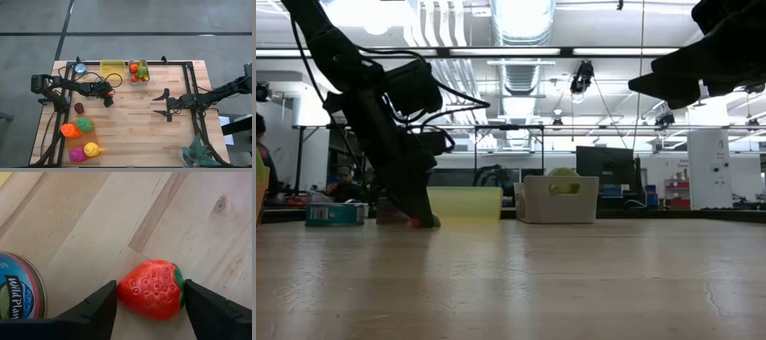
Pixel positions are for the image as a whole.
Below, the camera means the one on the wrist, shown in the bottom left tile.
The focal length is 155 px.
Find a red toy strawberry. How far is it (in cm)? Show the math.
Pixel: (150, 296)
Endpoints: (150, 318), (151, 260)
Size in the image = sqrt((151 - 150)^2 + (318 - 260)^2) = 58 px
Real size ≈ 3.8 cm
Depth = focal length * real size / size in the image = 155 * 3.8 / 58 = 10.2 cm
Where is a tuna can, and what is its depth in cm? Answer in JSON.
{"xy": [13, 288], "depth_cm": 8.7}
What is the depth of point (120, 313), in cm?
11.0
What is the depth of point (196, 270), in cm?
11.5
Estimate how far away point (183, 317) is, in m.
0.110
